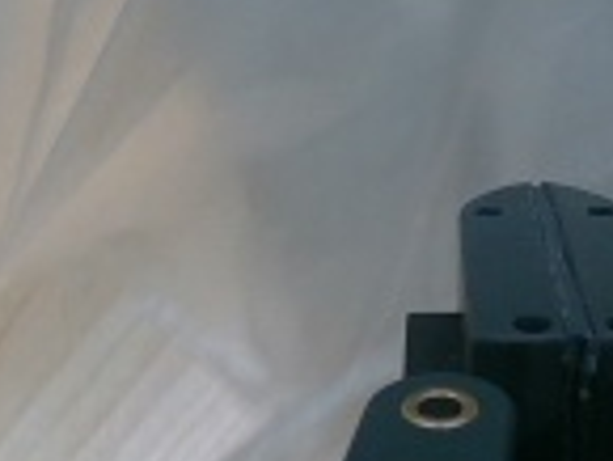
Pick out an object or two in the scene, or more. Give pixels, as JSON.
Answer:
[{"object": "bag film", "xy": [268, 65]}]

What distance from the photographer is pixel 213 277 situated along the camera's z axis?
259mm

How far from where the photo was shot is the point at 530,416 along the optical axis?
0.08 metres

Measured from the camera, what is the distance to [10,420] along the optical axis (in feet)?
0.79

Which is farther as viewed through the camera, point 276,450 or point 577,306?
point 276,450

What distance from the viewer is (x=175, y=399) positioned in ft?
0.77

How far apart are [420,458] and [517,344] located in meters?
0.02

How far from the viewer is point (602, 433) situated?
3.23 inches

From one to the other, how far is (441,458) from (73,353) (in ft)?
0.64

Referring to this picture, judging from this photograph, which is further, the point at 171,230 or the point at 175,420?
the point at 171,230

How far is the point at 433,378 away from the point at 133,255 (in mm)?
200

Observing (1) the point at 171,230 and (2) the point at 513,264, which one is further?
(1) the point at 171,230

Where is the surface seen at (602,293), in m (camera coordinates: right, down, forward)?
(0.030, 0.006, 0.089)

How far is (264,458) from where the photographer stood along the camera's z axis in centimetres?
22.2

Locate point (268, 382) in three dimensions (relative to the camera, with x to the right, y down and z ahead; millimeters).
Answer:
(-9, 39, 237)

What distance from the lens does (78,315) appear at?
10.24 inches

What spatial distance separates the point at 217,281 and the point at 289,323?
0.03 meters

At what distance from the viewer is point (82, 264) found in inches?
10.71
